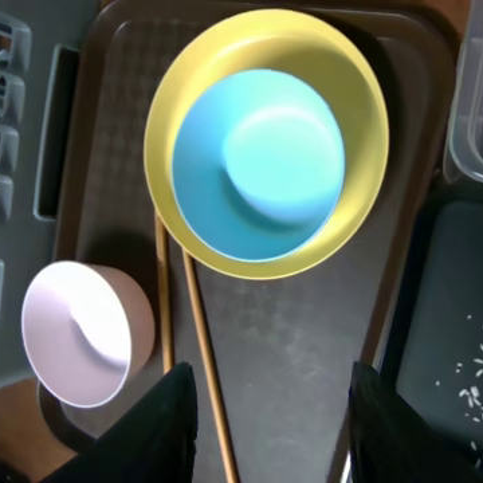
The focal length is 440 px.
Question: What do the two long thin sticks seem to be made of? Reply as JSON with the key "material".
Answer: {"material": "wood"}

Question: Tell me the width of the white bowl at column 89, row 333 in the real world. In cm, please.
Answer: Somewhere near 11.7 cm.

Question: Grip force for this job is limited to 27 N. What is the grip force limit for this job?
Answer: The grip force limit is 27 N.

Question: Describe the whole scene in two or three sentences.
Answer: A dark brown tray holds a light blue bowl nested in a yellow bowl, a pale pink bowl on its side, and two thin sticks. Other containers sit around it, including a black one on the right with small white bits in it. Two black gripper fingers show at the bottom of the view.

